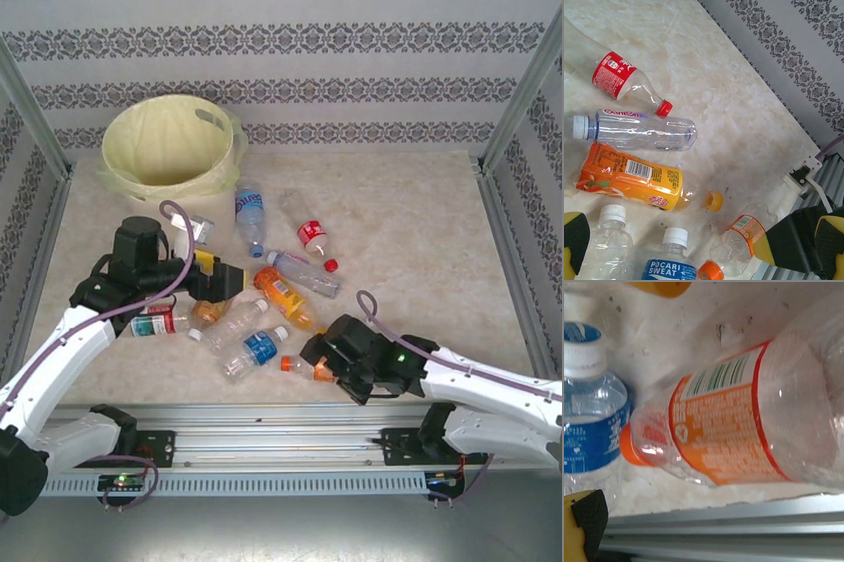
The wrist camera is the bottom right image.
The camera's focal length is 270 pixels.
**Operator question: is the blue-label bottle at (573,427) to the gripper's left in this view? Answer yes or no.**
yes

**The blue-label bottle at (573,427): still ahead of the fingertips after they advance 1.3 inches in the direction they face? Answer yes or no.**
yes

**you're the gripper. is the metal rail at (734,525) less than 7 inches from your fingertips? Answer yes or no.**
yes

